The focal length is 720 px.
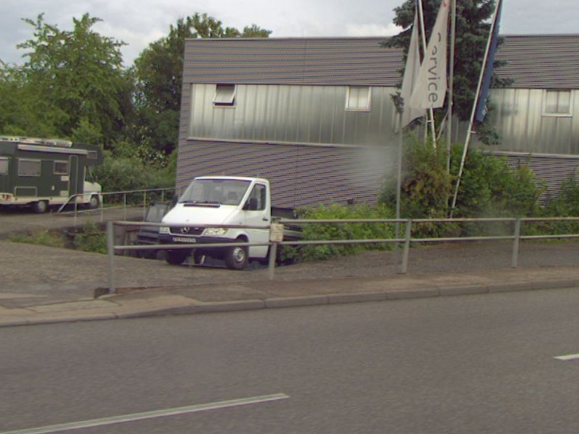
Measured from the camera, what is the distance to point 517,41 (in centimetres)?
2785

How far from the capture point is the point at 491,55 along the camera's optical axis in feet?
78.0

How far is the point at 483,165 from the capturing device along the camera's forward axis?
22.0m

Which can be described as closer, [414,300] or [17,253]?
[414,300]

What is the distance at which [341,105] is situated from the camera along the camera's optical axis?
30076mm

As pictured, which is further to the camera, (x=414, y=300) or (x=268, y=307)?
(x=414, y=300)

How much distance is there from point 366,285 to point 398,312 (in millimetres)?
1471

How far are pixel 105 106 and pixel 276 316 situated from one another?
51.0 m

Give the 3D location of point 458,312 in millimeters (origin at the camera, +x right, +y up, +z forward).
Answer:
(2004, -1093, 8892)

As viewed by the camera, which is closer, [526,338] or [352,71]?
[526,338]

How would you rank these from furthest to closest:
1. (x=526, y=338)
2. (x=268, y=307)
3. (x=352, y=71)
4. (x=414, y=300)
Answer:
(x=352, y=71), (x=414, y=300), (x=268, y=307), (x=526, y=338)

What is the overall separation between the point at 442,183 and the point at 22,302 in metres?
15.1

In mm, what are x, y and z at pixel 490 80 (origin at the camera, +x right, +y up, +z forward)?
(6567, 4354, 24379)

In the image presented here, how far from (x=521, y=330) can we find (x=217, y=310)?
11.0ft

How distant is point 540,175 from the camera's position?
24.6 meters

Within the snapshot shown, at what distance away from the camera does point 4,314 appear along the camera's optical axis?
24.2ft

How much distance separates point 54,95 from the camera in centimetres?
4796

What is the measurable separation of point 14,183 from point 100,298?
65.8 feet

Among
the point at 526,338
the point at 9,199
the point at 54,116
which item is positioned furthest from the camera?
the point at 54,116

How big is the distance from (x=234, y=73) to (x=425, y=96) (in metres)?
12.8

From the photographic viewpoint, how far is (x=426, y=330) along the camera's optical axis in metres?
7.66

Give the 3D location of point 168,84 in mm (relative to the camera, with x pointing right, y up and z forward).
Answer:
(-9301, 9806, 54170)

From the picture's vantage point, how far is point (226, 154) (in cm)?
3146
